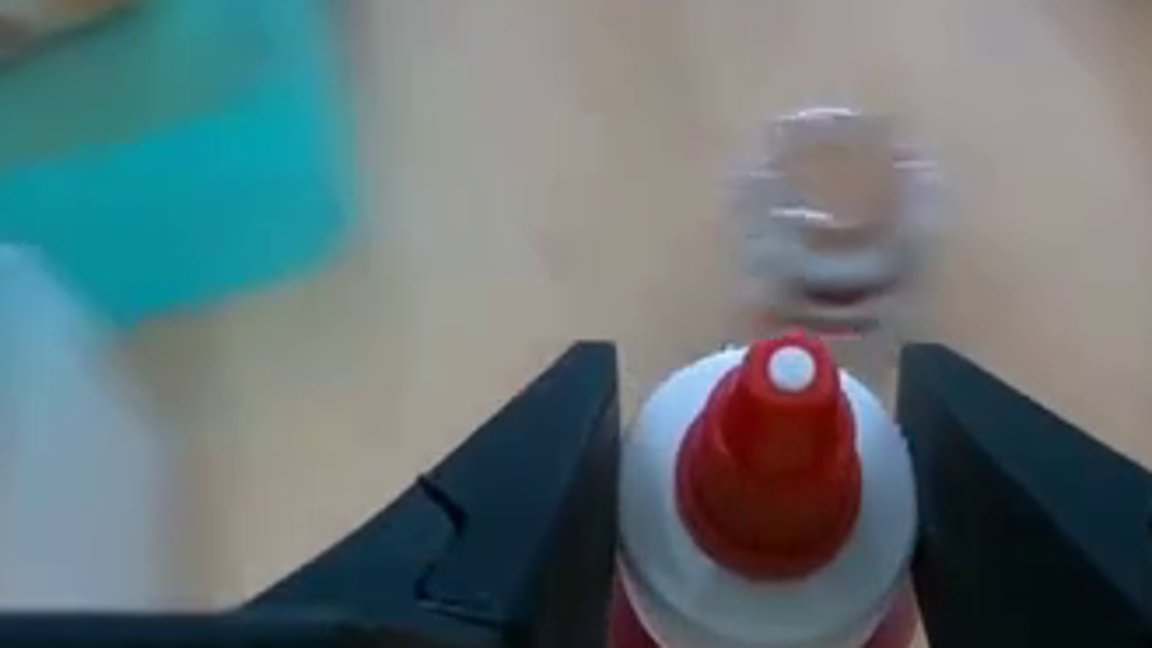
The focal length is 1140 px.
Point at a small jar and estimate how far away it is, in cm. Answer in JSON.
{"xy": [835, 190], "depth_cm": 21.5}
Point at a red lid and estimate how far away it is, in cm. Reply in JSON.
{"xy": [765, 460], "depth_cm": 8.2}
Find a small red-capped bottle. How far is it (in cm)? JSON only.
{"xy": [765, 611], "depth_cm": 8.9}
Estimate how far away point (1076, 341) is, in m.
0.252
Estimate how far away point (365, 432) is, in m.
0.265
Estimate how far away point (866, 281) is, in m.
0.216
